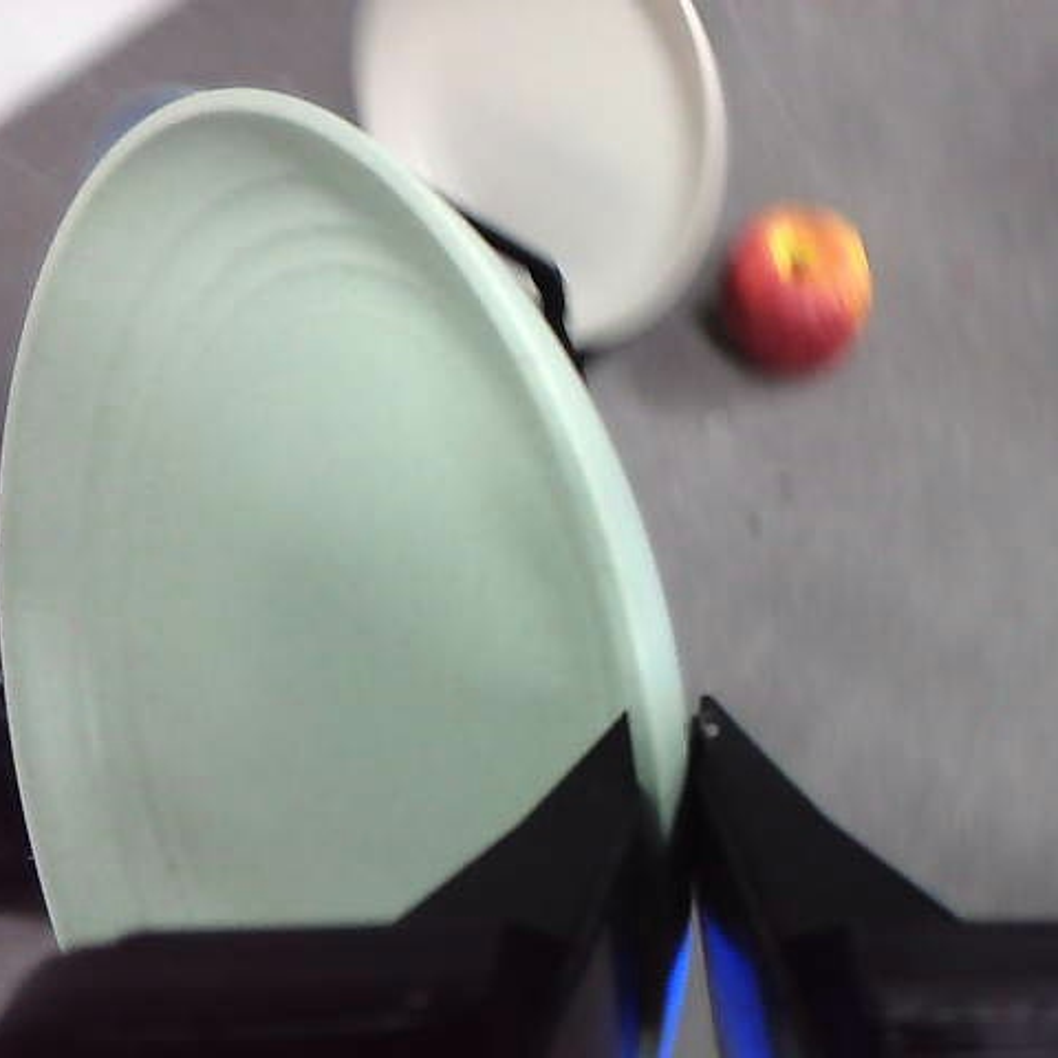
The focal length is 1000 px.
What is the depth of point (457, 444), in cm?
15.4
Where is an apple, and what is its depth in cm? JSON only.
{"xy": [796, 298], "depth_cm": 45.7}
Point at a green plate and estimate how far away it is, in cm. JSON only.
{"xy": [331, 589], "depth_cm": 17.6}
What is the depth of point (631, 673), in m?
0.108
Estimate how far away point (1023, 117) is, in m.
0.576
